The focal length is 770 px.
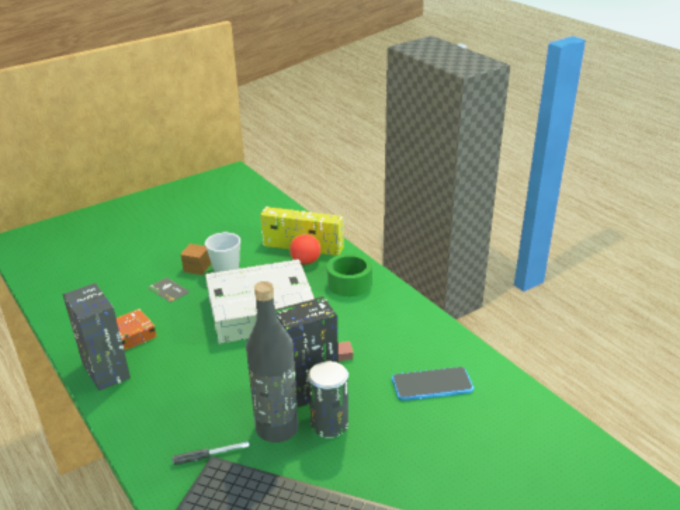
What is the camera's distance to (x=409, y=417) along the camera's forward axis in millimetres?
1339

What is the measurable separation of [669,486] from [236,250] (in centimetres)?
97.3

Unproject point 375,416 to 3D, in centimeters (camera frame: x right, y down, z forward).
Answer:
(6.3, 28.7, 134.3)

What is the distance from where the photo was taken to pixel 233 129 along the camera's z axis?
2.177 metres

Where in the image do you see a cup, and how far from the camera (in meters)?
(224, 252), 1.674 meters

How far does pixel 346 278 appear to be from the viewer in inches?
64.13

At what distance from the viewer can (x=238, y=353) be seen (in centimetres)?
149.8

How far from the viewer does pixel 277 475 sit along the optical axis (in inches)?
47.72

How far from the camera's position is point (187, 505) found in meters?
1.160

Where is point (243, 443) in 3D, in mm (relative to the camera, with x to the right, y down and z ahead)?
(-164, 320, 1277)

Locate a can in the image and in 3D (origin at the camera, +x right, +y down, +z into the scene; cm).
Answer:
[329,399], at (-1.8, 23.9, 124.8)

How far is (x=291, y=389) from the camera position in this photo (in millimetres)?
1252

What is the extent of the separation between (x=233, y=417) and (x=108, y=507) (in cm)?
113.7

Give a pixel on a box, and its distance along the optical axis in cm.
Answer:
(240, 298), 155.6 cm

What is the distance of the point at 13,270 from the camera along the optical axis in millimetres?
1767

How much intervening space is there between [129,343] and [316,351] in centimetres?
42.8
